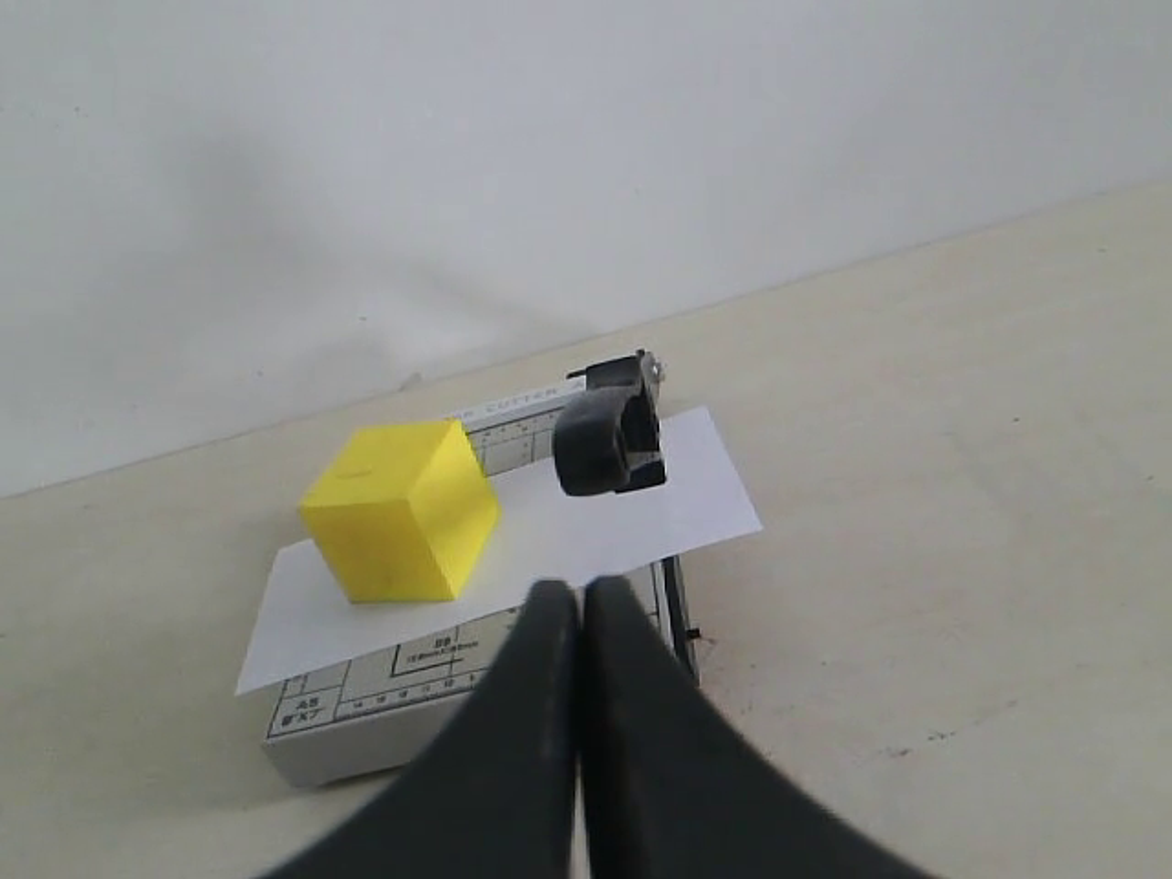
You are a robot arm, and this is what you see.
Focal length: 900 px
The cube near (400, 513): how wide? Report lengths in inches. A rough figure will do.
3
How far does the cube near (400, 513) sit from the paper near (555, 535)? Report lengths in inches. A rough figure will do.
3
